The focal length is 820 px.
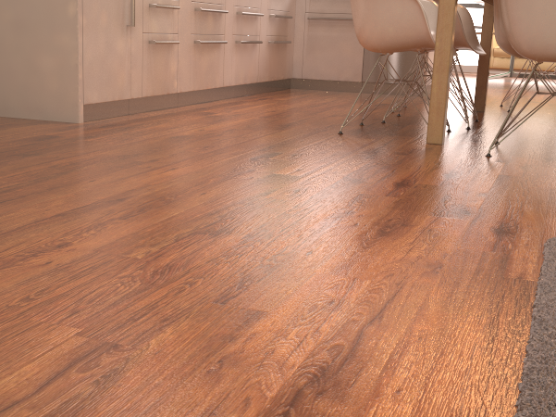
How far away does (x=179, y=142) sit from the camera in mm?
3651

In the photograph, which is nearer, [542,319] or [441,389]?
[441,389]

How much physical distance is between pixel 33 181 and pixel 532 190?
1673 millimetres

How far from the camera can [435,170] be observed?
316cm

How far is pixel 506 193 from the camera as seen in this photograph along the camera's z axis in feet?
9.08

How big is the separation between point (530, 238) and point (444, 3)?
1965mm

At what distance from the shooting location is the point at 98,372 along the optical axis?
1.19 m

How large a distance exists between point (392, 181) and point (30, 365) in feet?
6.24

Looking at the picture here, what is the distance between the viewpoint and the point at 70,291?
1542 millimetres

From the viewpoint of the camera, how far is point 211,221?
2.16m

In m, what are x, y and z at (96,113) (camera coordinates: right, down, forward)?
(-0.98, -0.51, 4.36)

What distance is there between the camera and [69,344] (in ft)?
4.22

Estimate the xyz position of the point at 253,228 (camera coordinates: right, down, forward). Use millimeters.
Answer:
(-65, 52, 2111)

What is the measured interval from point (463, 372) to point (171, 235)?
3.07ft

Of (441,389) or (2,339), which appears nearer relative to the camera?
(441,389)

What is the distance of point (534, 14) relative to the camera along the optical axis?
3453 mm

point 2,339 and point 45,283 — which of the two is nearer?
point 2,339

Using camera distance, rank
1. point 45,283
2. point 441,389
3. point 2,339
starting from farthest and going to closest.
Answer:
point 45,283
point 2,339
point 441,389

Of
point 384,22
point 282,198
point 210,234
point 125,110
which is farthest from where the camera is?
point 125,110

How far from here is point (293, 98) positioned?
6314 millimetres

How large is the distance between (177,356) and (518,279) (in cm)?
85

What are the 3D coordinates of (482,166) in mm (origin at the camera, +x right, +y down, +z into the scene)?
(818, -167, 3331)

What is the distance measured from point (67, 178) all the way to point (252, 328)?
4.83 feet
